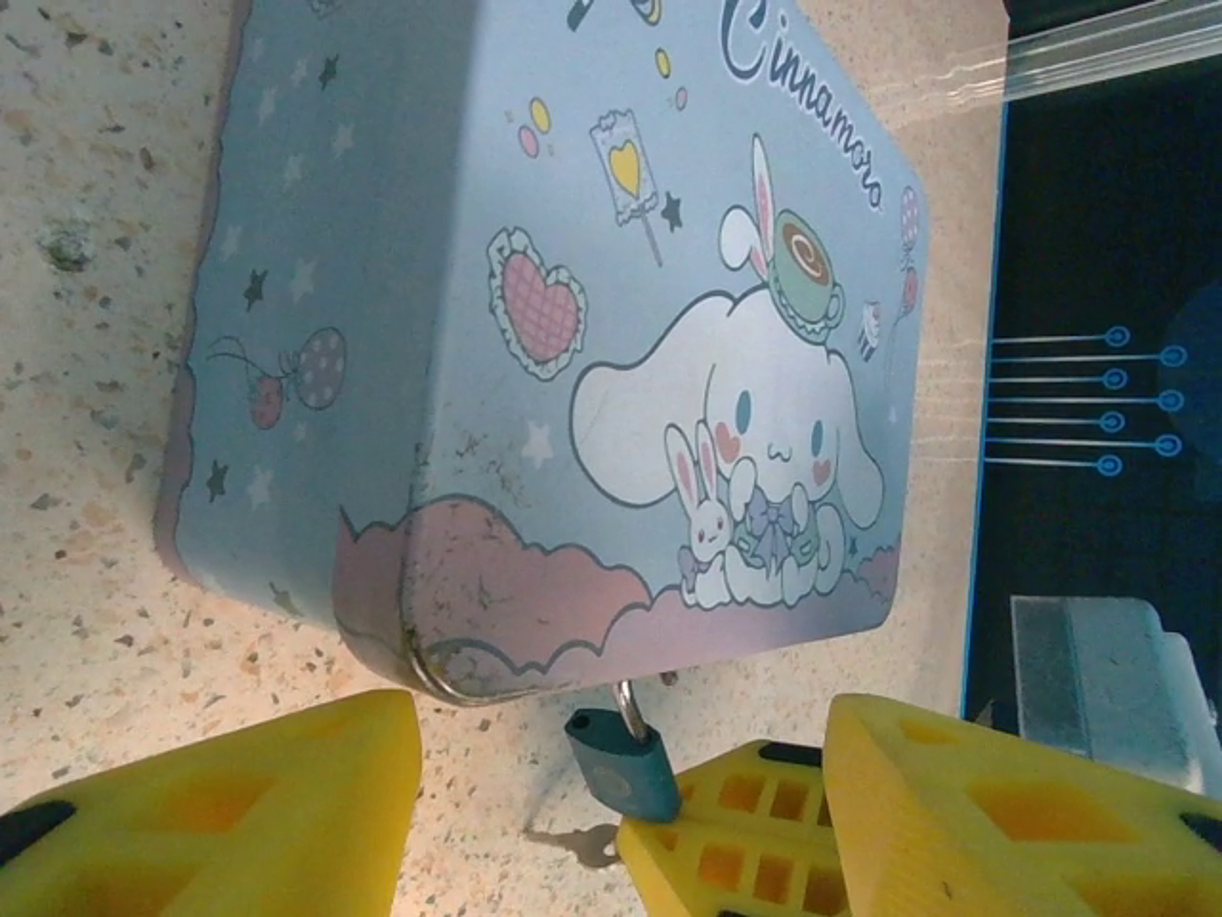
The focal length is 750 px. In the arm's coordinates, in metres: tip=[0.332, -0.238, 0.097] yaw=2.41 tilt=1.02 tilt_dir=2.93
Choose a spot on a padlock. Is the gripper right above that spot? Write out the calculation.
Padlock: at (617, 746)
Where the gripper would land: (265, 624)
Error right in the picture: about 0.061 m
Error up in the picture: about -0.034 m
Picture right, in the arm's axes = (cos(yaw), sin(yaw)) = (cos(2.41), sin(2.41)) = (-0.744, 0.668)
Picture up, in the arm's axes = (-sin(yaw), cos(yaw)) = (-0.668, -0.744)
Move = error right * picture right + error up * picture up = 0.061 * (-0.744, 0.668) + (-0.034) * (-0.668, -0.744) = (-0.023, 0.066) m
Goal = tip + move = (0.332, -0.238) + (-0.023, 0.066) = (0.309, -0.172) m
Length of the move = sqrt((-0.023)^2 + 0.066^2) = 0.070 m
Lined up (within 0.02 m)? 0.070 >= 0.02, so no
